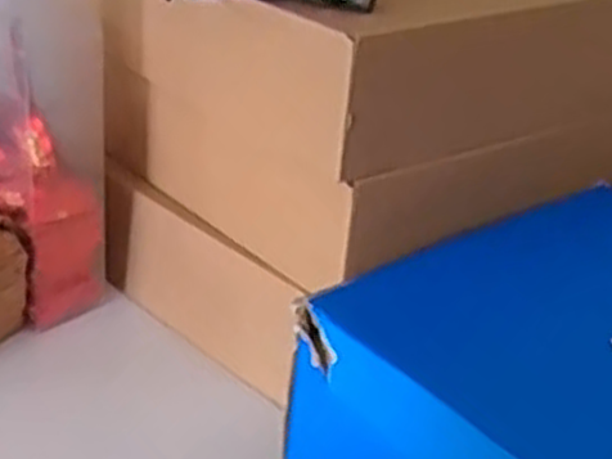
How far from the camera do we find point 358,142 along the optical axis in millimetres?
534

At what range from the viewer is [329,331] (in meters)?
0.491

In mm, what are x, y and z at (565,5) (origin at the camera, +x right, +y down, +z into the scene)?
(148, -129, 602)

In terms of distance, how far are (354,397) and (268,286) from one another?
0.207 meters

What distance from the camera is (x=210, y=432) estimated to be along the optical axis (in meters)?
0.605

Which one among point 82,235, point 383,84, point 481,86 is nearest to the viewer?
point 383,84

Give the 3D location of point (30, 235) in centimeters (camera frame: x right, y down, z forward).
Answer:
(-17.8, 0.4, 64.6)

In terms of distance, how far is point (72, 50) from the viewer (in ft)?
2.128

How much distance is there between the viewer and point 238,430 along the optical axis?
0.610m

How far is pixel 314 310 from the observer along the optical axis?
1.637 ft

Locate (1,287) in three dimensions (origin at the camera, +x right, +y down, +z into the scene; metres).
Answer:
(-0.192, 0.037, 0.630)

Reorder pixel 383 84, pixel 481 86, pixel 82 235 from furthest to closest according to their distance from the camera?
1. pixel 82 235
2. pixel 481 86
3. pixel 383 84

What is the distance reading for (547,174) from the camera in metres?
0.685

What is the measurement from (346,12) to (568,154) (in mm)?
211

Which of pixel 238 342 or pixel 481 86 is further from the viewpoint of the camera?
pixel 238 342

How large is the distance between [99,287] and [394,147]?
0.833ft

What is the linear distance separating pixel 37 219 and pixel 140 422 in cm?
14.9

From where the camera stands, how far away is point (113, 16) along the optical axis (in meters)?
0.661

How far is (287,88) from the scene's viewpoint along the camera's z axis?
548 mm

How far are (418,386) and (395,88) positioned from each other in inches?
6.49

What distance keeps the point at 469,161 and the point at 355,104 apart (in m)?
0.110

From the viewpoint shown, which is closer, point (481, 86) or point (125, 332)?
point (481, 86)

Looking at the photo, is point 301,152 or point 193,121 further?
point 193,121
